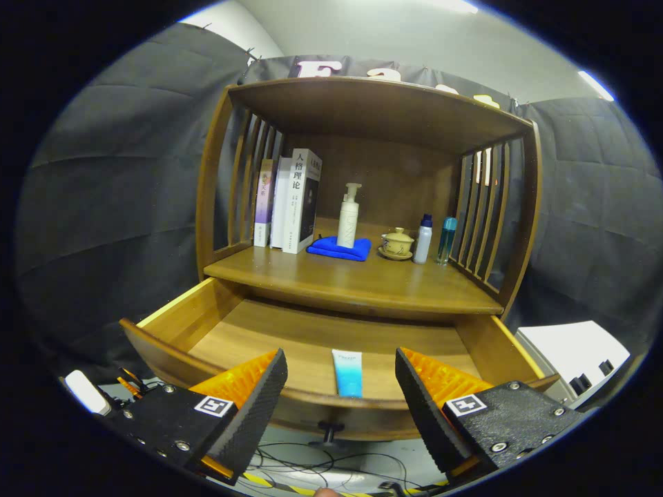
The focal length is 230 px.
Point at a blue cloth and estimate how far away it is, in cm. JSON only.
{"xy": [322, 247], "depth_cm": 51.9}
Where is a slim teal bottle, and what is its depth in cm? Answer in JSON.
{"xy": [448, 228], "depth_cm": 52.2}
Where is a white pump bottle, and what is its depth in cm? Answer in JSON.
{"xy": [347, 226], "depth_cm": 53.8}
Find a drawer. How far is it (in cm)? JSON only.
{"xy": [218, 325], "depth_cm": 35.2}
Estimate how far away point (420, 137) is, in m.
0.46
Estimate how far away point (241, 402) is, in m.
0.07
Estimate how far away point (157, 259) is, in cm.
74.1
